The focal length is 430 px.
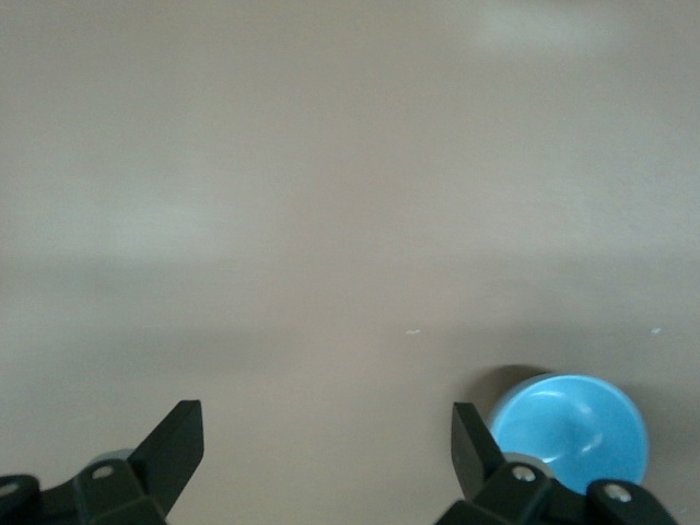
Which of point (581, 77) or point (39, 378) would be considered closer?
point (581, 77)

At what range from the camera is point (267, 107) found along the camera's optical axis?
0.399m

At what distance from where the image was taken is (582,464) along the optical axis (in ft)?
1.272

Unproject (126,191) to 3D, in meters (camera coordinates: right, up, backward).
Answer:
(-0.219, 0.073, -0.406)

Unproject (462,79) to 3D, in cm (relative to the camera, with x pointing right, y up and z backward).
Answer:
(10.2, 17.6, -39.4)

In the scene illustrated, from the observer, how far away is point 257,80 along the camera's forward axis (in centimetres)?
39.8

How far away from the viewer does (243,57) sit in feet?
1.302

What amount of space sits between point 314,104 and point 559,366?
13.50 inches

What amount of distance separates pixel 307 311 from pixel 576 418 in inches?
10.68

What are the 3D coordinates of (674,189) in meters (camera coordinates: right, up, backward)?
(0.302, 0.073, -0.396)

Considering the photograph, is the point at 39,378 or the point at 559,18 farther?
the point at 39,378

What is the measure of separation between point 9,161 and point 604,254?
1.897 feet

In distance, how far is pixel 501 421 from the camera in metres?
0.373

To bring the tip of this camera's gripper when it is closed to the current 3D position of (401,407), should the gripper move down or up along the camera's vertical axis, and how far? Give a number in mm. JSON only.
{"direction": "down", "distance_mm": 74}

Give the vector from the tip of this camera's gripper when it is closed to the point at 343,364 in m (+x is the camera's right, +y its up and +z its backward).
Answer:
(0.001, -0.032, -0.246)

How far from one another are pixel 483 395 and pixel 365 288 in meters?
0.155

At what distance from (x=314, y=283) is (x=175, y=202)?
15.4 centimetres

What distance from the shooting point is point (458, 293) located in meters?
0.405

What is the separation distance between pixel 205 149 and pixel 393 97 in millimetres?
185

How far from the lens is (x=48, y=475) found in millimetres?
423

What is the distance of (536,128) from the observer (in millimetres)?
395

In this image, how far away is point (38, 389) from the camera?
1.373ft

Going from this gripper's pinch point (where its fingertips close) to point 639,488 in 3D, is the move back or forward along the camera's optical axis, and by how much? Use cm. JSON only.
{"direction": "back", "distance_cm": 6.6}

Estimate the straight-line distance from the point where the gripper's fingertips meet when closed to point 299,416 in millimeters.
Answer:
267
